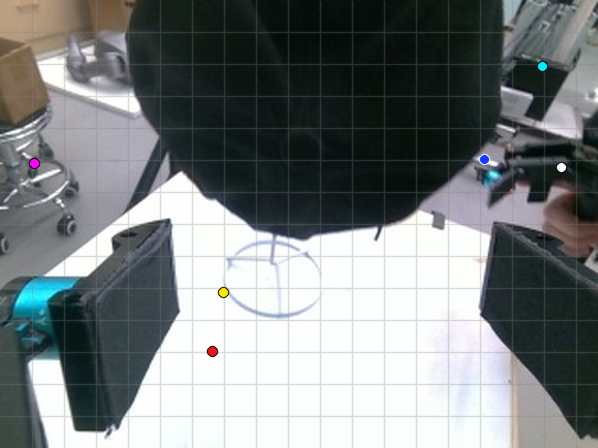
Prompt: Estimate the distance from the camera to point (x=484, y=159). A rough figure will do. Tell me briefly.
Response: Close to 7 feet.

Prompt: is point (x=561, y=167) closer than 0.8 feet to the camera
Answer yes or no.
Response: no

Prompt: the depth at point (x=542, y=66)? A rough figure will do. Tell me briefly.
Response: 8 feet.

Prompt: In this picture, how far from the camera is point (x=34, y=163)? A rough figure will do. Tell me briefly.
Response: 5 feet from the camera.

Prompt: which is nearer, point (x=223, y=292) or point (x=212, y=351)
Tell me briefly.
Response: point (x=212, y=351)

